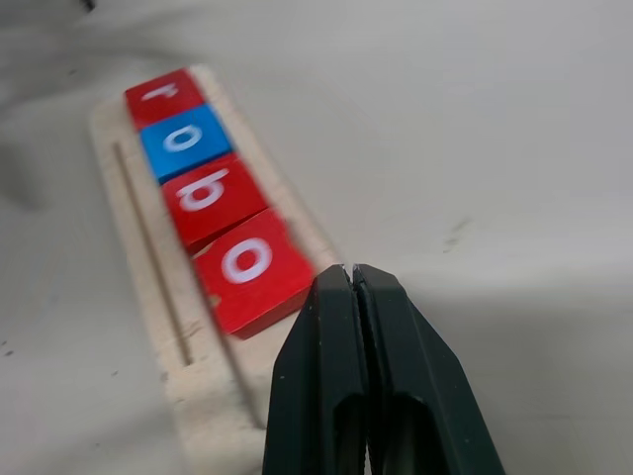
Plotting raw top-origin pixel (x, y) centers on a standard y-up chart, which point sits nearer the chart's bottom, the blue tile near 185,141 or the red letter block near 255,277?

The blue tile

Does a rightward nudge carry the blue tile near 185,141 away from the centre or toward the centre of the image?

Toward the centre

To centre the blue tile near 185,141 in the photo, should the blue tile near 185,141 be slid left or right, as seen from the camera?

Right

